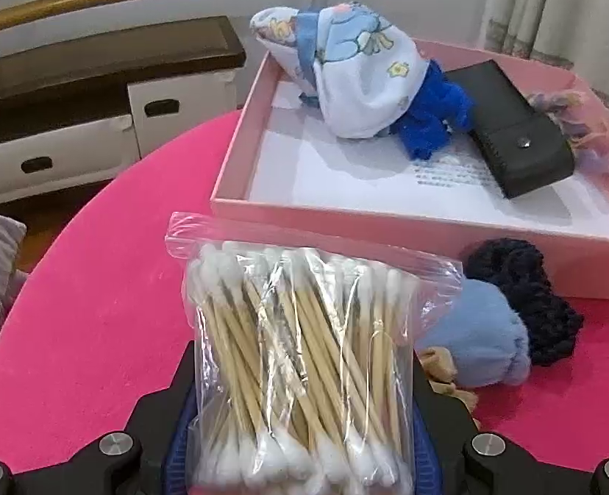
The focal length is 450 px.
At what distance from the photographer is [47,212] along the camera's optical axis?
1.315 metres

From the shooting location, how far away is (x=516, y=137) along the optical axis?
0.959 ft

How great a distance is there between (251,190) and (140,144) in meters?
1.067

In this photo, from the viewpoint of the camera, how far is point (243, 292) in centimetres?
11.8

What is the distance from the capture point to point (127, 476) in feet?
0.235

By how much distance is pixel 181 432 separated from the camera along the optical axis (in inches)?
3.37

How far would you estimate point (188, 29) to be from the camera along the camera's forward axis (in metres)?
1.253

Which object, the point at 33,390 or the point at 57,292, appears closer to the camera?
the point at 33,390

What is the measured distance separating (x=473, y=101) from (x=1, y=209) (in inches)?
55.71

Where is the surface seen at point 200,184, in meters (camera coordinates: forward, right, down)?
(0.294, -0.068, -0.041)

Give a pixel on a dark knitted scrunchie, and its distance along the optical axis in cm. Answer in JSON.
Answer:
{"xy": [525, 286], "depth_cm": 20.0}

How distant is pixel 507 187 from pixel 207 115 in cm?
108.6

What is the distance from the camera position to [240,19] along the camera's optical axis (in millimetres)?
1393

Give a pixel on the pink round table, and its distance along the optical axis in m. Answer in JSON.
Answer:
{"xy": [120, 315], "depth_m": 0.223}

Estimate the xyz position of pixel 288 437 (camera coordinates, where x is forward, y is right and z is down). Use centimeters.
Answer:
(9.5, -0.3, 4.2)

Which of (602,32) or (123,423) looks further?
(602,32)

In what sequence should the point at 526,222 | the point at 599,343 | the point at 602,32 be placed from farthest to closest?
1. the point at 602,32
2. the point at 526,222
3. the point at 599,343

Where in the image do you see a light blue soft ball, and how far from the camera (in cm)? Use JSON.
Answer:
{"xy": [481, 334], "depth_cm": 18.3}

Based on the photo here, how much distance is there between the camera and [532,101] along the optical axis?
1.109ft

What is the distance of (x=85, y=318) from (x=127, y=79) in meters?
1.037
